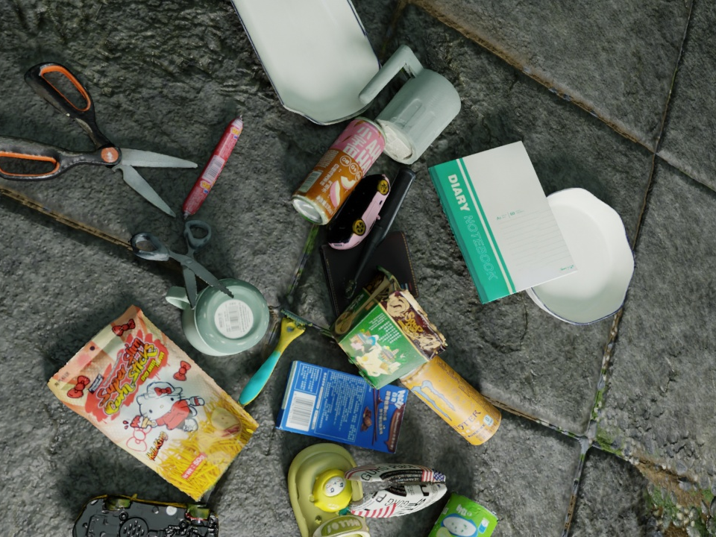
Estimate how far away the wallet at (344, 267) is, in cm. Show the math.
Edge pixels: (325, 280), (411, 262)
Physical size ≈ 11.6 cm
Apparent size = √((411 - 325)² + (280 - 262)²) = 88 px
Focal length ≈ 680 px
Depth = focal length · physical size / apparent size = 680 · 11.6 / 88 = 89.6 cm
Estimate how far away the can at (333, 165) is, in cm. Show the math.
Edge pixels: (375, 123), (304, 217)
Physical size ≈ 15.3 cm
Apparent size = √((375 - 304)² + (217 - 123)²) = 118 px
Depth = focal length · physical size / apparent size = 680 · 15.3 / 118 = 88.2 cm
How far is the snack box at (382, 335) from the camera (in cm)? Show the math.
Edge pixels: (360, 290), (419, 367)
Physical size ≈ 12.0 cm
Apparent size = √((419 - 360)² + (367 - 290)²) = 97 px
Depth = focal length · physical size / apparent size = 680 · 12.0 / 97 = 84.1 cm
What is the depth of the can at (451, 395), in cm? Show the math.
Edge pixels: (417, 368), (493, 434)
Physical size ≈ 13.3 cm
Apparent size = √((493 - 417)² + (434 - 368)²) = 101 px
Depth = focal length · physical size / apparent size = 680 · 13.3 / 101 = 89.5 cm
